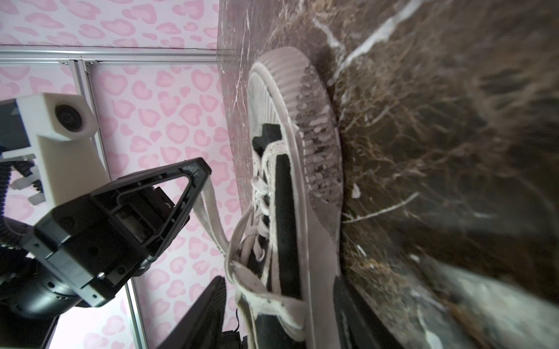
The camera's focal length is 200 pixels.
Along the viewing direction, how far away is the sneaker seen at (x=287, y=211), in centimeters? around 10.9 cm
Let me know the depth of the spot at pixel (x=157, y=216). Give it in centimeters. around 16.6 cm
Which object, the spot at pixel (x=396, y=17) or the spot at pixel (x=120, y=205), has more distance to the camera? the spot at pixel (x=120, y=205)
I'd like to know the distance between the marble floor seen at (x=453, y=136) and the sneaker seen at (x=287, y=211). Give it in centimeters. around 7.6 cm
